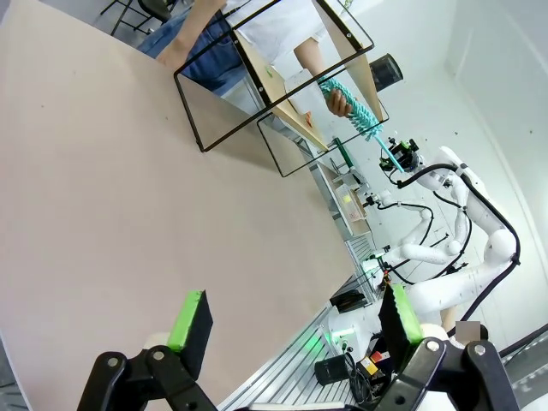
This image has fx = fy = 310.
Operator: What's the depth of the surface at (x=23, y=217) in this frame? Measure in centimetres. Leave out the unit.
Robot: 21.1
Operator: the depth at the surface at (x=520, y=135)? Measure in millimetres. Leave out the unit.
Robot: 2400
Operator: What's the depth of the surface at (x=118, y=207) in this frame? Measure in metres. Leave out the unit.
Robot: 0.326
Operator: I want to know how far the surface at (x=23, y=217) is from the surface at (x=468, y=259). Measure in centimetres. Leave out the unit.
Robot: 402.2
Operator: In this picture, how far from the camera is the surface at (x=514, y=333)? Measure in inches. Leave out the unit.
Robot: 111.8
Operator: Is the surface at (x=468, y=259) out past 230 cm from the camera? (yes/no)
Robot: yes
